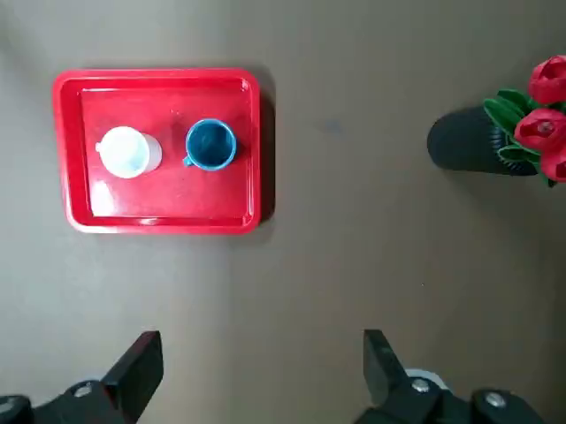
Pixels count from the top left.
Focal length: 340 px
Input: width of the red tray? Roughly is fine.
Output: Approx. 330 millimeters.
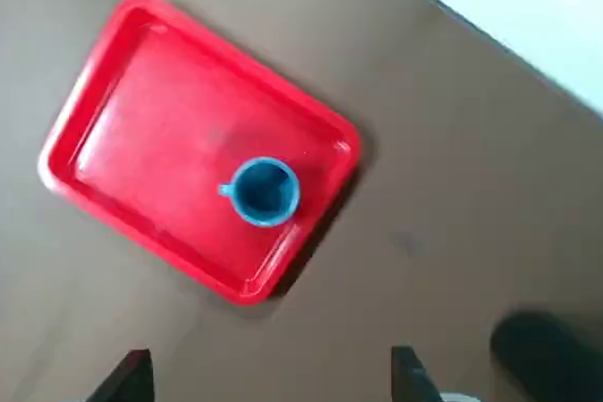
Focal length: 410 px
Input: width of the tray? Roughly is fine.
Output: Approx. 333 millimeters.
